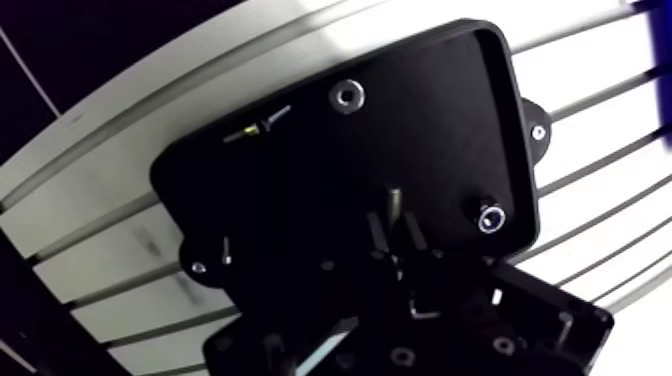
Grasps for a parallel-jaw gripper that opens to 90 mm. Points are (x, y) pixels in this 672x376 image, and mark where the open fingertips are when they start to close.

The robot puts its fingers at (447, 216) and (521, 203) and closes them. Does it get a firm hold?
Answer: No

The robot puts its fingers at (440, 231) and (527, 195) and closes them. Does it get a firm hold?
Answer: No

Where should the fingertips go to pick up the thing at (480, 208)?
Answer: [[485, 244], [486, 179]]

